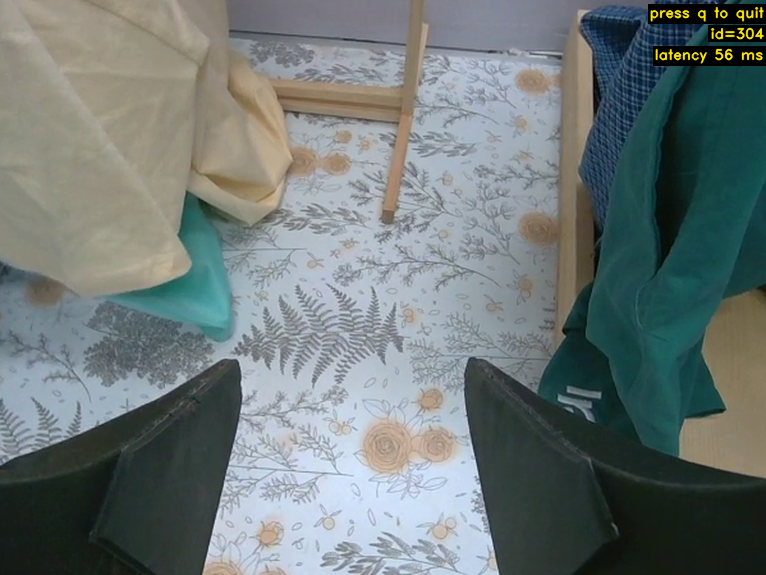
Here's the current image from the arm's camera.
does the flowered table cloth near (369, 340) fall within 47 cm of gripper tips Yep.
